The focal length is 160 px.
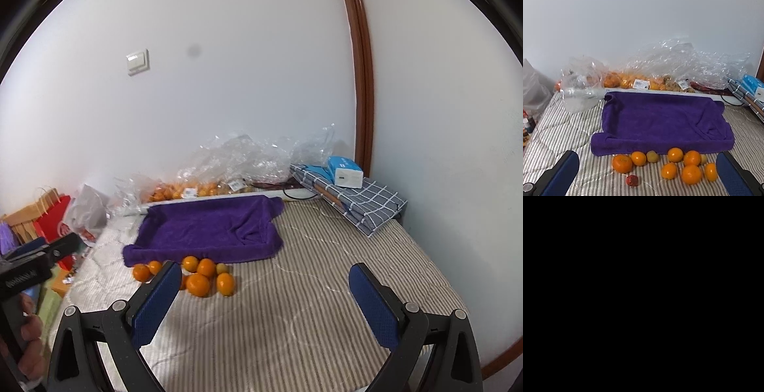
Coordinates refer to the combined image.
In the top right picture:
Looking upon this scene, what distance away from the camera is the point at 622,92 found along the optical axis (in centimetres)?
51.7

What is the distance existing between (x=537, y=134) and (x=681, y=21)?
2.076ft

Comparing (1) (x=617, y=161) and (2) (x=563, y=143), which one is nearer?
(1) (x=617, y=161)

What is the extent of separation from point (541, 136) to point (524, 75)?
26.4 cm

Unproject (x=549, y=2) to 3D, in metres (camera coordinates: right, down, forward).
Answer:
(-0.370, -0.374, 0.485)

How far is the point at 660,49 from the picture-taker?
2.058 ft

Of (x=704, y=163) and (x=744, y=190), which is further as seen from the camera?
(x=704, y=163)

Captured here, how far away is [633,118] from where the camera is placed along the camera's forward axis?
1.525 feet

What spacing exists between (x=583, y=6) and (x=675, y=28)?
14.38 inches

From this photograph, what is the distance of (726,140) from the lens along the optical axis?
1.198 ft

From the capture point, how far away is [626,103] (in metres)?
0.512

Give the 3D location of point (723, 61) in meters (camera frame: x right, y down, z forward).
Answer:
(0.330, -0.155, 0.614)

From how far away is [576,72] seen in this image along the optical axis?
49.2 centimetres

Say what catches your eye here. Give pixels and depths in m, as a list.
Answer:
- purple towel [661,122]: 0.458 m

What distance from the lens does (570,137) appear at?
1.276 ft

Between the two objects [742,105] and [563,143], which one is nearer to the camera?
[563,143]

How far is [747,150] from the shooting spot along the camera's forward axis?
38.0 centimetres

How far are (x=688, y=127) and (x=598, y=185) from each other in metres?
0.287
